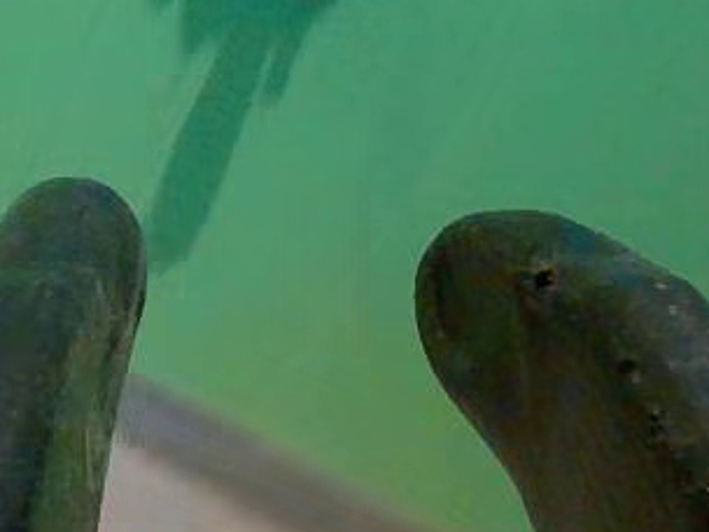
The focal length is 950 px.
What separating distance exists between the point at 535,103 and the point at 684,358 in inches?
9.19

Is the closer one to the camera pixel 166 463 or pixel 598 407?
pixel 598 407

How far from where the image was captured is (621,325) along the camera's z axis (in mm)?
76

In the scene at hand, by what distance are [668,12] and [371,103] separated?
3.50 inches

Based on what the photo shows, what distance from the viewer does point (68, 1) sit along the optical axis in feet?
0.952

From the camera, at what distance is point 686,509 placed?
6.7 cm

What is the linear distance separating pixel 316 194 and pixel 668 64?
11.5cm

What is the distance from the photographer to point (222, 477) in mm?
422

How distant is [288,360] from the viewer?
1.178ft

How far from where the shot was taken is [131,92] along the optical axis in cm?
30.5

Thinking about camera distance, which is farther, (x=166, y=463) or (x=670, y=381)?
(x=166, y=463)

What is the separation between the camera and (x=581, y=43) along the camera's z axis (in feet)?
0.936

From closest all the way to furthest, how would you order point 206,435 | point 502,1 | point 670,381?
point 670,381
point 502,1
point 206,435

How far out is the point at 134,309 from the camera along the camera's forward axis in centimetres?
9.4

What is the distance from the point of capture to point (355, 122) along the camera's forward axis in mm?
305

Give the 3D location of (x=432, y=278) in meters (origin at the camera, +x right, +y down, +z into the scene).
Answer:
(0.008, 0.001, 0.106)

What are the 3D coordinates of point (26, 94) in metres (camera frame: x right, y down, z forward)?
(-0.113, -0.058, 0.309)

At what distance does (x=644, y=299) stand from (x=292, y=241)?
10.14 inches

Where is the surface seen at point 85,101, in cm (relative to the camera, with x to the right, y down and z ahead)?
(-9.2, -5.5, 30.9)

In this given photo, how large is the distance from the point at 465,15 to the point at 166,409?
0.211 metres

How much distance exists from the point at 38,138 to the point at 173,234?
0.058 m

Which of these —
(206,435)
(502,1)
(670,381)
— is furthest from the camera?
(206,435)
